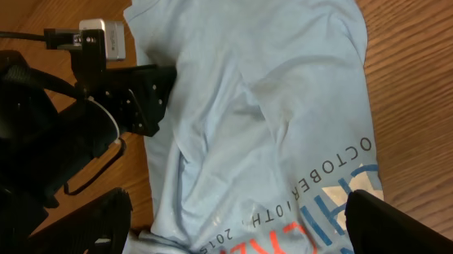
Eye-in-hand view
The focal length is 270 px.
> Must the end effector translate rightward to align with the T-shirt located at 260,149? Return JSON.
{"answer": true}
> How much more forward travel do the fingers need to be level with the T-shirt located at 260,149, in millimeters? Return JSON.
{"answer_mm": 218}
